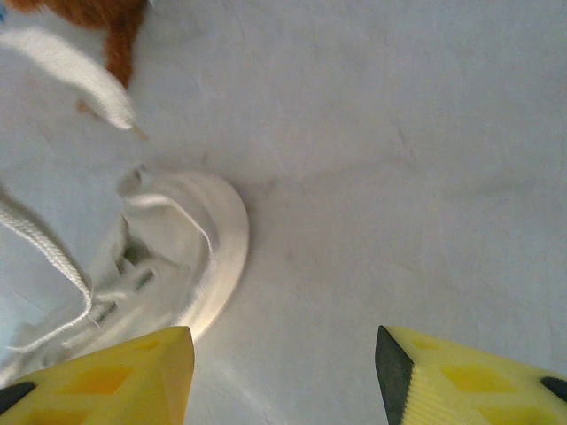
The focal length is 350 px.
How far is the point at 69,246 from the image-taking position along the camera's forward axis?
12.63 inches

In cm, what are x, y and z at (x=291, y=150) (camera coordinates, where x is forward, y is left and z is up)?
(23.6, -0.9, 4.3)

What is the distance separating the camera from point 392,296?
196mm

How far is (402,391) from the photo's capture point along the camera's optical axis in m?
0.07

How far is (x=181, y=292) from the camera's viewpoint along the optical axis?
0.660ft

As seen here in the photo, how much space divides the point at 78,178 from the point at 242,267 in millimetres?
205

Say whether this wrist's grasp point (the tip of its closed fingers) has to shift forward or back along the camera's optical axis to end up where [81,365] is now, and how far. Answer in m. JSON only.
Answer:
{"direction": "back", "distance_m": 0.022}

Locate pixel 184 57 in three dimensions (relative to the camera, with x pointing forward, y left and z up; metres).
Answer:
(0.292, 0.080, 0.132)

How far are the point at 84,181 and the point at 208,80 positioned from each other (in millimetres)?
155

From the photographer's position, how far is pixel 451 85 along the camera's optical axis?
19.8 centimetres

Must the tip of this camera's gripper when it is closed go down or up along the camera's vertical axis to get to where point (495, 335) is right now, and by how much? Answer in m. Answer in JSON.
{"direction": "down", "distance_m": 0.026}

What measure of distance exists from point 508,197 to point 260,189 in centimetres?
14.6

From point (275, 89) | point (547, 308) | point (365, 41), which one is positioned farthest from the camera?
point (275, 89)

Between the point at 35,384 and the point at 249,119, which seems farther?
the point at 249,119

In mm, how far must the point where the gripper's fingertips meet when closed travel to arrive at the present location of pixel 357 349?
123

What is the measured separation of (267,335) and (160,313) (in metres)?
0.07

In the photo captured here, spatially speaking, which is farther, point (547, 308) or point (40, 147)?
point (40, 147)

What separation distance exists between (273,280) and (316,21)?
181mm

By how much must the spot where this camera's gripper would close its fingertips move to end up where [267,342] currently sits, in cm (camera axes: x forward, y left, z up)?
(13.1, 0.9, -4.8)

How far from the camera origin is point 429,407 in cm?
6.2

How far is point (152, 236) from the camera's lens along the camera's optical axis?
0.21m

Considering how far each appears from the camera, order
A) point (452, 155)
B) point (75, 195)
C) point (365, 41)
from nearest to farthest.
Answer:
point (452, 155) → point (365, 41) → point (75, 195)

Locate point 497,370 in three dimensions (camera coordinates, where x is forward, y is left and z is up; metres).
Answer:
(0.067, -0.043, -0.031)

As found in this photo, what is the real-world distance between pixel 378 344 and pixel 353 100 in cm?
17.0

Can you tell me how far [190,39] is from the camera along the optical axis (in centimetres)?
29.1

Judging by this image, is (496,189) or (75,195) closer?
(496,189)

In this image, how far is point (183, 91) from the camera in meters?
0.29
